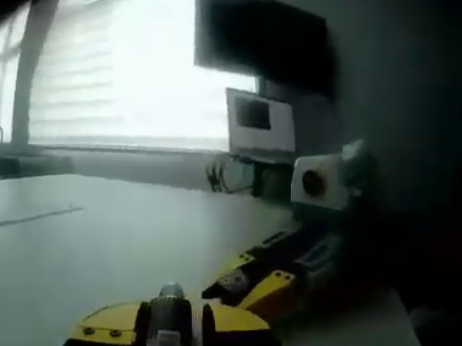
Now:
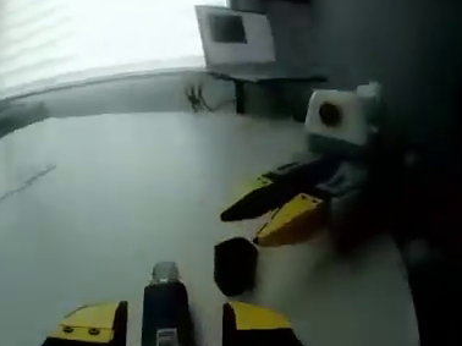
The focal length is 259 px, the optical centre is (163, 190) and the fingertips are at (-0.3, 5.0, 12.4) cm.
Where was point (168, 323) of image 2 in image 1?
[171, 328]
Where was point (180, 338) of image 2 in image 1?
[182, 342]
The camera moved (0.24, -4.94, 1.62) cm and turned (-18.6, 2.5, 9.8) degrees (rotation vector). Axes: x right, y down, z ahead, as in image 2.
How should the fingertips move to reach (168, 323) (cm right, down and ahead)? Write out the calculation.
Same point in image 1: (171, 328)
Lens distortion: large, but it mostly cancels out here
With the camera's turn undone = (171, 328) rotated by (18.6, -2.5, -9.8) degrees = (174, 231)
Shift in y = 231 − 323 = -92 px
Pixels from centre = 231 − 190 = 41 px
Depth = (focal length × move down − pixels from centre × move ahead) / shift = (259 × (-4.94) − 41 × 1.62) / (-92) = (-1279.46 − 66.42) / (-92) = -1345.88 / (-92) = 14.6 cm
Right of the camera ≈ 0.3 cm
Down from the camera ≈ 8.2 cm
From the fingertips = (right, down, depth) − fingertips = (0.3, 8.2, 14.6) − (-0.3, 5.0, 12.4) = (0.6, 3.2, 2.2) cm
Is that point where the fingertips would close? no
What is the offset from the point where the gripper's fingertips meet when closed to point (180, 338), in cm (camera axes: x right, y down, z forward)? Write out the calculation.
Same point in image 1: (182, 342)
Lens distortion: large, but it mostly cancels out here
With the camera's turn undone = (182, 342) rotated by (18.6, -2.5, -9.8) degrees = (185, 240)
Shift in y = 240 − 338 = -98 px
Pixels from centre = 240 − 190 = 50 px
Depth = (focal length × move down − pixels from centre × move ahead) / shift = (259 × (-4.94) − 50 × 1.62) / (-98) = (-1279.46 − 81) / (-98) = -1360.46 / (-98) = 13.9 cm
Right of the camera ≈ 1.1 cm
Down from the camera ≈ 9.0 cm
From the fingertips = (right, down, depth) − fingertips = (1.1, 9.0, 13.9) − (-0.3, 5.0, 12.4) = (1.4, 4.0, 1.5) cm
Is that point where the fingertips would close? no
